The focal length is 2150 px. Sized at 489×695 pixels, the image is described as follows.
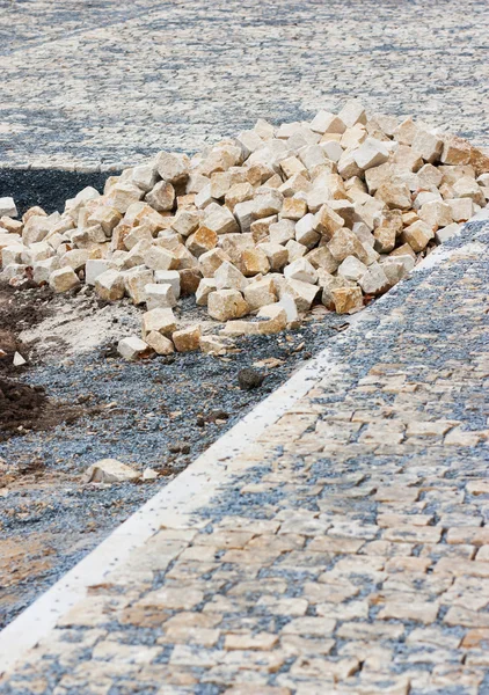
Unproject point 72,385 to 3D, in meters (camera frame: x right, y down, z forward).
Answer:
(-1.18, 0.26, 14.82)

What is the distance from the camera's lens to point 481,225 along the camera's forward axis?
18.3 m

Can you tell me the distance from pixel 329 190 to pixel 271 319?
9.66 feet

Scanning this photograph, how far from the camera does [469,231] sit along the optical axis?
18.0 m

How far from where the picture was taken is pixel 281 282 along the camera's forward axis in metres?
16.9

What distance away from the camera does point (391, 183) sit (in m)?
19.2

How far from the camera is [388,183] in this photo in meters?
19.2

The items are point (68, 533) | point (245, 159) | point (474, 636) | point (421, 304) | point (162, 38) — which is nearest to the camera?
point (474, 636)

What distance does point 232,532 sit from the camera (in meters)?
8.70

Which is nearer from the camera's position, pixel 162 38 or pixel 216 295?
pixel 216 295

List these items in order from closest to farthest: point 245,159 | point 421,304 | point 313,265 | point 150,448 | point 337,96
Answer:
point 150,448 < point 421,304 < point 313,265 < point 245,159 < point 337,96

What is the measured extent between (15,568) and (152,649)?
248cm

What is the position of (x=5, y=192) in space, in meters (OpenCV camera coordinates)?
(-2.79, -1.81, 25.16)

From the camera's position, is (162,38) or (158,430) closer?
(158,430)

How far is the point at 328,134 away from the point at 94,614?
1356 cm

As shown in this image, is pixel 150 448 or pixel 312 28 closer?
pixel 150 448

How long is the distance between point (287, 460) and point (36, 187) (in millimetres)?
15360

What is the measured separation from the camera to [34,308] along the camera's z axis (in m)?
18.2

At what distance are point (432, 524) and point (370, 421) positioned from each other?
2.19 m

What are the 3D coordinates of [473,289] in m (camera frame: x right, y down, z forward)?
(1.60, -0.41, 15.09)

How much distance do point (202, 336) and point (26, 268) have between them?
4264 mm

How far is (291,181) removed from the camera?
1895cm

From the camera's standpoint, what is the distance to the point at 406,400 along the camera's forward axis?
11.3m
